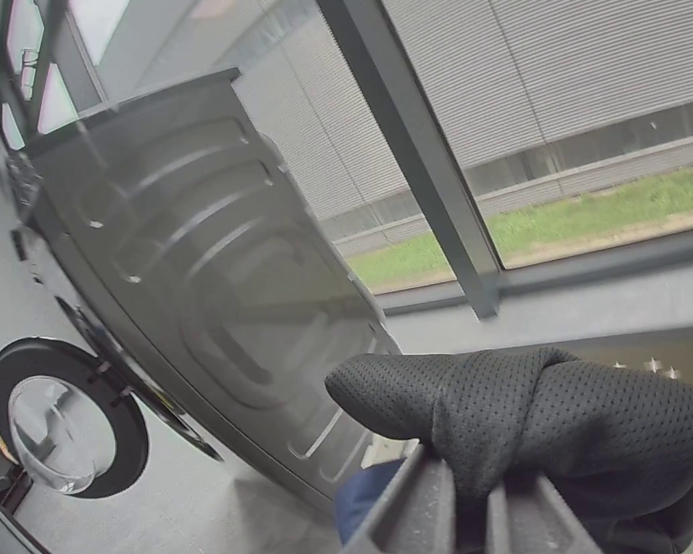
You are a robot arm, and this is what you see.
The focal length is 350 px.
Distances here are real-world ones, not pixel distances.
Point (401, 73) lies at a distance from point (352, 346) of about 632mm.
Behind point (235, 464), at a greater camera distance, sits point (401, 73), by 101mm.
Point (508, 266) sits 993mm from the camera.
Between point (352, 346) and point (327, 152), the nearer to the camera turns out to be point (352, 346).
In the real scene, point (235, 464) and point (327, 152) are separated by 871mm, point to point.
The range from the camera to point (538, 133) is 716mm.
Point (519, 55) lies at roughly 627mm from the camera.
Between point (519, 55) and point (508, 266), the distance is 621mm.
